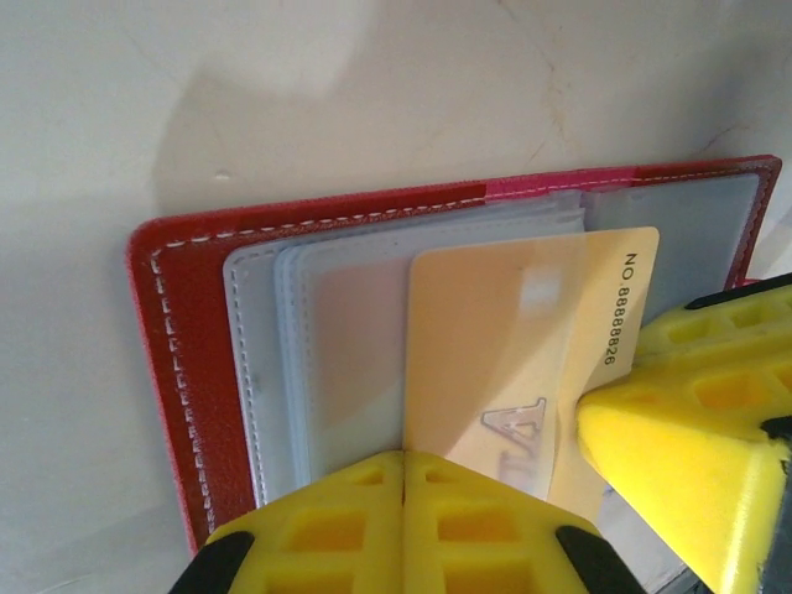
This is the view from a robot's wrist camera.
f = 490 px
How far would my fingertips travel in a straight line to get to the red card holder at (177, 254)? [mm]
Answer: 59 mm.
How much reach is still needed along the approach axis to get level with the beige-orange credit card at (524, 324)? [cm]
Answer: 1.2 cm.
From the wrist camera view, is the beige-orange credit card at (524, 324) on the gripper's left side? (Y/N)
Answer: N.
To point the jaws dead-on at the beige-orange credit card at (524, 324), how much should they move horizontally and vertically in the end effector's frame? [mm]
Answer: Right 22 mm and up 27 mm.
